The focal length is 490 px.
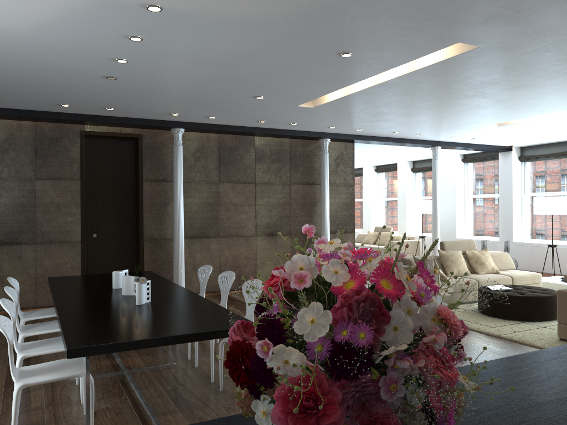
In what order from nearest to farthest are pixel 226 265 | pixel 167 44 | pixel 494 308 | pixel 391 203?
pixel 167 44 → pixel 494 308 → pixel 226 265 → pixel 391 203

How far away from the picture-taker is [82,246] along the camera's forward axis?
7.92 m

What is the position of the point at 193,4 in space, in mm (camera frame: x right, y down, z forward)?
(-647, -1499, 3530)

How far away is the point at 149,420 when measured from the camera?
3.54 meters

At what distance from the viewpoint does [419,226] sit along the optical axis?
604 inches

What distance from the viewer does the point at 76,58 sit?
4785 mm

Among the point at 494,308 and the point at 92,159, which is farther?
the point at 92,159

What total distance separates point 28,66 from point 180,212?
12.3 feet

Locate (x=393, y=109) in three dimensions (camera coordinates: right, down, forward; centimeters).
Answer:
(165, -154, 734)

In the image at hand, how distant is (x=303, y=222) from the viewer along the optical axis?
9795mm

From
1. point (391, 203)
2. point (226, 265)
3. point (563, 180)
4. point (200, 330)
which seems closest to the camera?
point (200, 330)

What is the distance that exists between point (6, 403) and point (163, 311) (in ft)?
4.77

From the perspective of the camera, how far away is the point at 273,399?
3.10 ft

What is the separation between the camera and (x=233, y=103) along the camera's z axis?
6.87 metres

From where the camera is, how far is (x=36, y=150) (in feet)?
25.0

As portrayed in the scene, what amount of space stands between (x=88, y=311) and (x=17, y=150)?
4.80m

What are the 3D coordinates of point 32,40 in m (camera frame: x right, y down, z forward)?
(-2.17, -1.49, 4.26)

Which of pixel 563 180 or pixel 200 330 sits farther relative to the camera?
pixel 563 180

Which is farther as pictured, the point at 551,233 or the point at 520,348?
the point at 551,233

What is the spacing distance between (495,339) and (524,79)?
3.02 metres

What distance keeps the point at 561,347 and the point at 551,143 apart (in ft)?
35.7

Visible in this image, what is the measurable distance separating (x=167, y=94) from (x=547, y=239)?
9566mm

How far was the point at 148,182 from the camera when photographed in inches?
331
